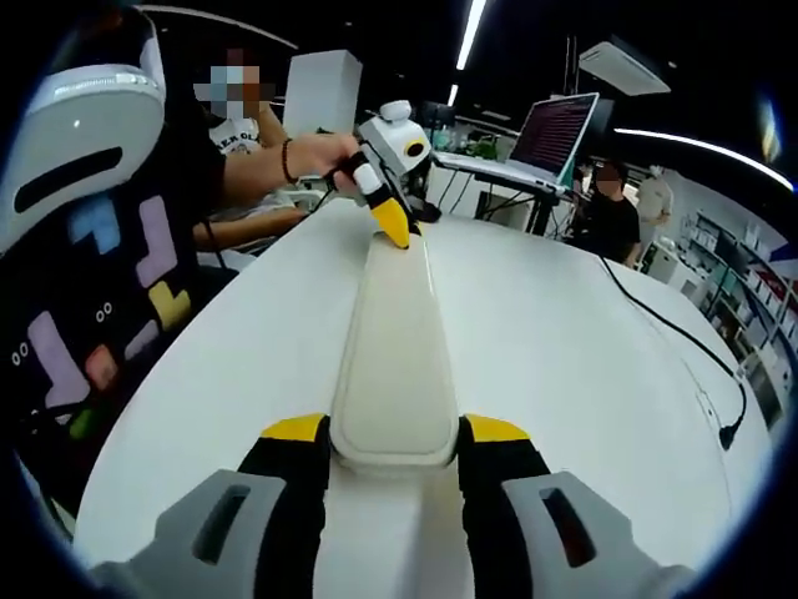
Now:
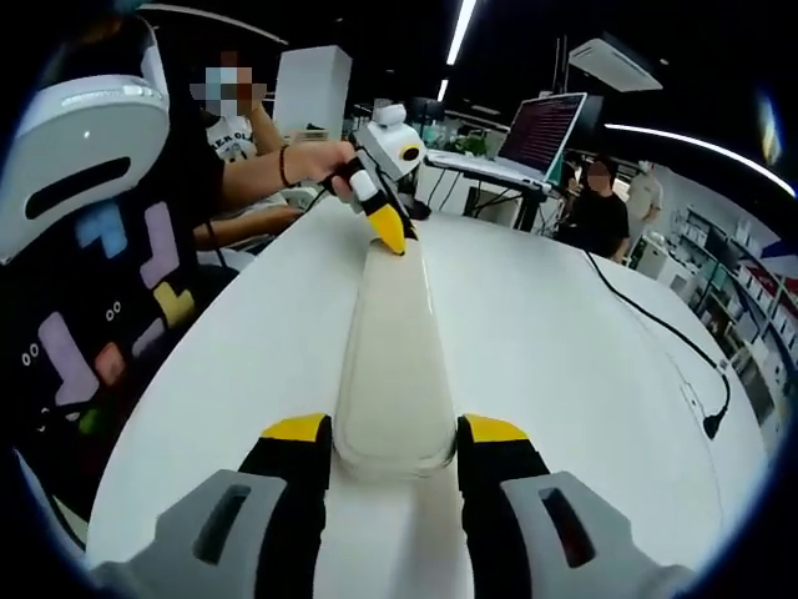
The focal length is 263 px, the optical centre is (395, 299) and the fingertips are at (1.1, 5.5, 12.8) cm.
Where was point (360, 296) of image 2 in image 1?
[361, 291]
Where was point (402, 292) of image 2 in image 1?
[404, 287]
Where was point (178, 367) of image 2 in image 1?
[169, 369]
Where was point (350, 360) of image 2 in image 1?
[349, 358]
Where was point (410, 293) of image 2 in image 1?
[413, 289]
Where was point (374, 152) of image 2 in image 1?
[379, 147]
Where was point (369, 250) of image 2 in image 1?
[372, 242]
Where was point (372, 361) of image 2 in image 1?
[370, 359]
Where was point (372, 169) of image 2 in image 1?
[376, 163]
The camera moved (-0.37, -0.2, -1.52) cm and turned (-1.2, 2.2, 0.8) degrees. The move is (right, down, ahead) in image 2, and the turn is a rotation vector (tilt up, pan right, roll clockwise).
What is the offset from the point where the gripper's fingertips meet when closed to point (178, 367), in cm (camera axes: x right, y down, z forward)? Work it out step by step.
Match in image 1: (169, 369)
Lens distortion: too large to triangulate
Depth by eye ≈ 13.7 cm
Right of the camera ≈ -15.6 cm
Down from the camera ≈ 4.9 cm
Offset = (right, down, depth) - fingertips = (-15.6, 4.9, 13.7) - (1.1, 5.5, 12.8) = (-16.7, -0.6, 0.9) cm
Is that point where the fingertips would close? no
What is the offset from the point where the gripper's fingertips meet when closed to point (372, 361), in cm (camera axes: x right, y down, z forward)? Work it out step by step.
Match in image 1: (370, 359)
Lens distortion: small
With the camera's turn undone = (370, 359) rotated by (1.2, -2.2, -0.8) degrees = (361, 354)
Parallax in x = 361 - 372 = -11 px
Pixels from centre = 361 - 395 = -34 px
Depth = (focal length · move right - pixels from centre · move ahead) / parallax = (263 · (-0.37) - (-34) · (-1.52)) / (-11) = (-97.31 - 51.68) / (-11) = -148.99 / (-11) = 13.5 cm
Right of the camera = (x - centre x) · depth / focal length = (372 - 395) · 13.5 / 263 = -1.2 cm
Down from the camera = (y - centre y) · depth / focal length = (361 - 299) · 13.5 / 263 = 3.2 cm
Offset = (right, down, depth) - fingertips = (-1.2, 3.2, 13.5) - (1.1, 5.5, 12.8) = (-2.3, -2.3, 0.7) cm
Is that point where the fingertips would close? no
